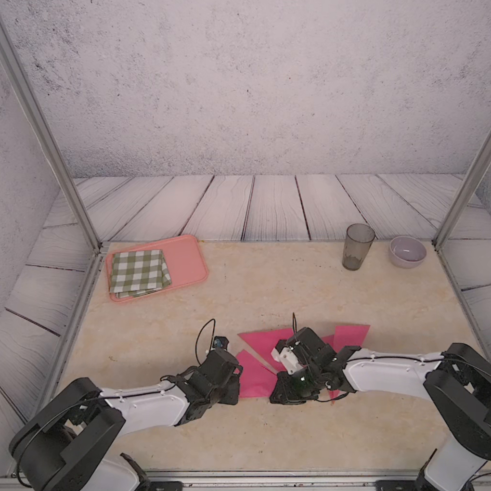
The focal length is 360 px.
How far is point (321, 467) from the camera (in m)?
0.796
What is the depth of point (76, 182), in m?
1.094
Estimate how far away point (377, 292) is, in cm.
111.0
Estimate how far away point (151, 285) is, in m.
1.110
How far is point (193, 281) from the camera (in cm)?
112.8
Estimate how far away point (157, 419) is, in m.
0.576
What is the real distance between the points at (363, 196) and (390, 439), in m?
0.692
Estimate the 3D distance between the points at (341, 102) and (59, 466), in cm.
94.0
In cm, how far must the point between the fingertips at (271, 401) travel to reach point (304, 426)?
9.4
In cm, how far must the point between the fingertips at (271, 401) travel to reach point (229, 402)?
11.3
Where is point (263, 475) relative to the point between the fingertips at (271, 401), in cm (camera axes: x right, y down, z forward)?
-2.1, 13.9, -6.6
